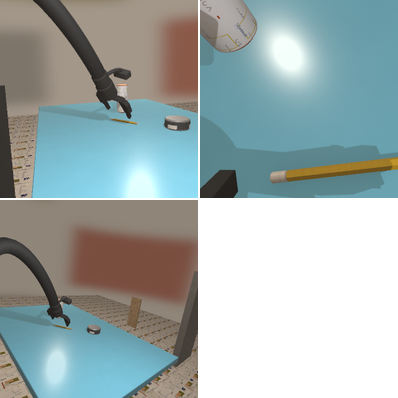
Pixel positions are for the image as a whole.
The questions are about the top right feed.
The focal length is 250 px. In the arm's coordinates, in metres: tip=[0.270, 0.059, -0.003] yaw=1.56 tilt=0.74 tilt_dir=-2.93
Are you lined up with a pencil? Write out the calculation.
Pencil: pixel (357, 168)
Spot straight below the gripper: (337, 190)
Gap right in the image ≈ 0.016 m
Gap up in the image ≈ 0.014 m
Image right, in the arm's axes = (cos(yaw), sin(yaw)) = (cos(1.56), sin(1.56)) = (0.011, 1.000)
Image up, in the arm's axes = (-sin(yaw), cos(yaw)) = (-1.000, 0.011)
Move = gap right × image right + gap up × image up = 0.016 × (0.011, 1.000) + 0.014 × (-1.000, 0.011) = (-0.014, 0.016) m
Target = tip + move = (0.270, 0.059) + (-0.014, 0.016) = (0.256, 0.075) m
Length of the move = √((-0.014)² + 0.016²) = 0.021 m
Lined up (within 0.02 m)? 0.021 ≥ 0.02, so no
